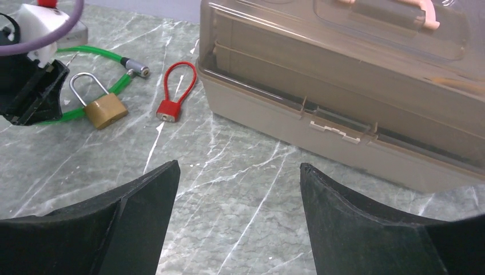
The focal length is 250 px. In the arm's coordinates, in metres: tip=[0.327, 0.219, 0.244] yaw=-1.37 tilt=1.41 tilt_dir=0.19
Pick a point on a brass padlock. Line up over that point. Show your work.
Brass padlock: at (105, 111)
Going straight down, the gripper lands at: (235, 235)
Offset right in the picture ≈ -0.222 m
Offset up in the picture ≈ 0.188 m
Picture right, in the arm's axes = (cos(yaw), sin(yaw)) = (cos(-1.37), sin(-1.37)) = (0.199, -0.980)
Picture up, in the arm's axes = (-sin(yaw), cos(yaw)) = (0.980, 0.199)
Move = offset right × picture right + offset up × picture up = -0.222 × (0.199, -0.980) + 0.188 × (0.980, 0.199) = (0.140, 0.255) m
New position = tip + move = (0.327, 0.219) + (0.140, 0.255) = (0.467, 0.474) m
Distance to move = √(0.140² + 0.255²) = 0.291 m
Lined up before the move (within 0.02 m)? 0.291 ≥ 0.02, so no
